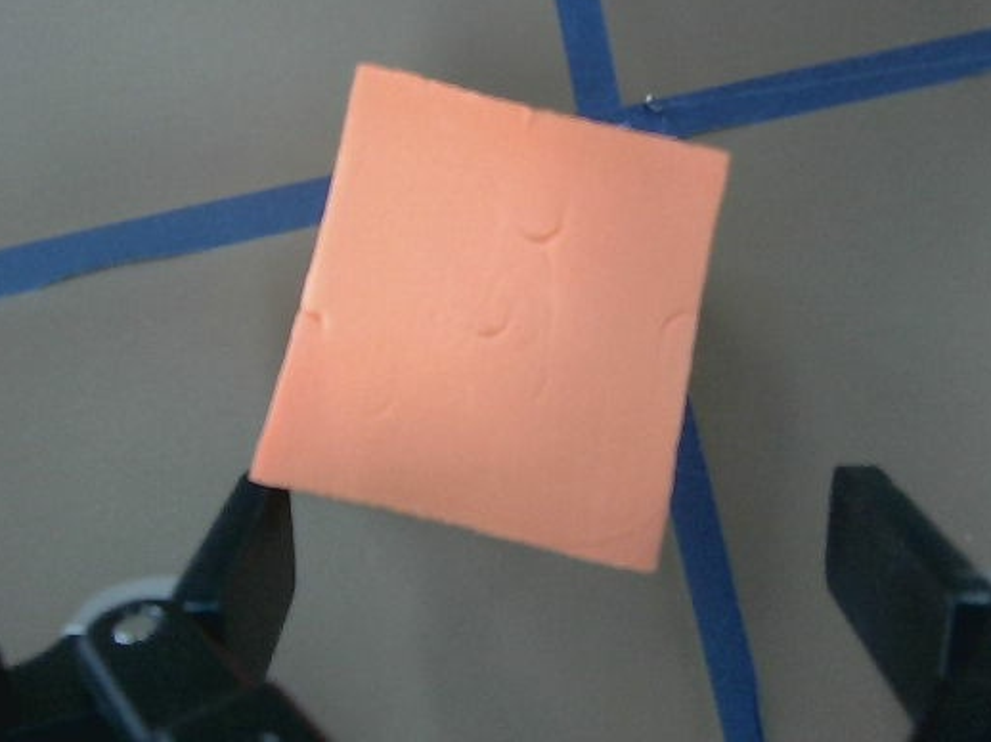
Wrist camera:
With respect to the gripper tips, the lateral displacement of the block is 12 mm to the left.
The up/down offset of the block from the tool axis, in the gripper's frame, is 30 mm up.
